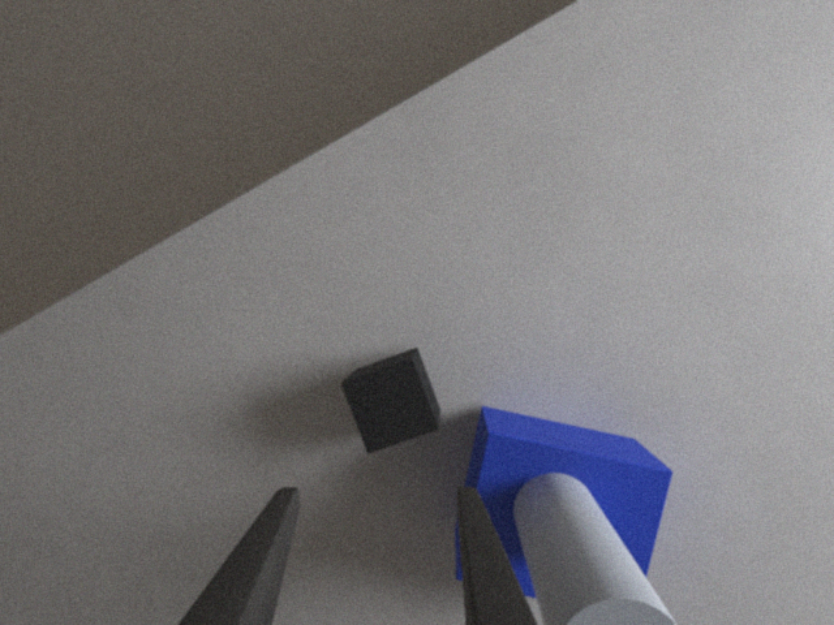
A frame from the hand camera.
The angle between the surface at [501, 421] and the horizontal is 90 deg.
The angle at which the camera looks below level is 84 deg.
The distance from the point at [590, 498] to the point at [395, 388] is 0.080 m.
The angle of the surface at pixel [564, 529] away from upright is 0 deg.
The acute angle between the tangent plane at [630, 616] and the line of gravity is 90 deg.
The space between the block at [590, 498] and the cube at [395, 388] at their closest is 0.018 m.
